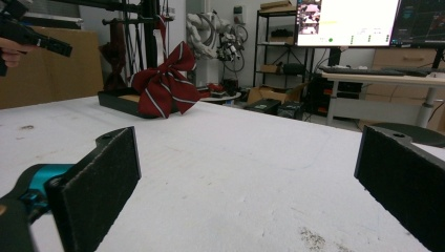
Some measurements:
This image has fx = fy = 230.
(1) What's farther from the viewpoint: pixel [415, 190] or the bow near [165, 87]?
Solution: The bow near [165, 87]
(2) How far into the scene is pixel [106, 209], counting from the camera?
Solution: 6.8 centimetres
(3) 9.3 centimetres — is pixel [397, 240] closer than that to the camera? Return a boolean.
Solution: False
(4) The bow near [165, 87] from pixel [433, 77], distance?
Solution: 154.4 centimetres
